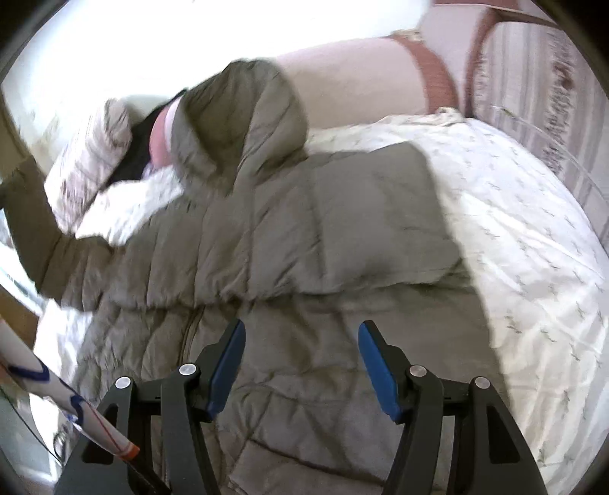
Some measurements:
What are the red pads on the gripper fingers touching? The pads on the gripper fingers are blue, not red, and they don't appear to be gripping anything.
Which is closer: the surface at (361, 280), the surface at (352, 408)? surface at (352, 408)
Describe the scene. A grey-olive quilted garment with a high collar is spread out on a bed with a white, lightly patterned cover. Pillows or cushions in pinkish and striped fabrics lie around the far side. Black gripper fingers with blue pads reach in from the bottom of the view.
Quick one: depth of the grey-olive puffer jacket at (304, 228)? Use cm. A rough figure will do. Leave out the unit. 21
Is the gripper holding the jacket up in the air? No, it's lying on the bed.
